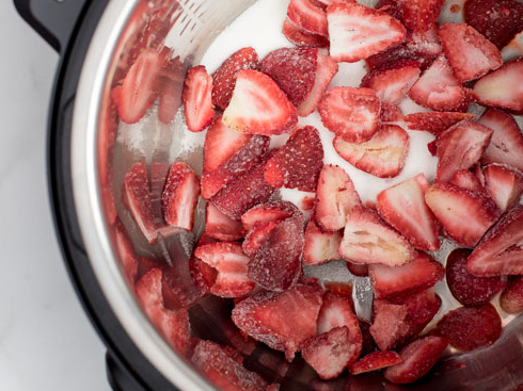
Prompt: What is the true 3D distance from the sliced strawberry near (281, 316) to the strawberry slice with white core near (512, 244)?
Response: Around 11 cm.

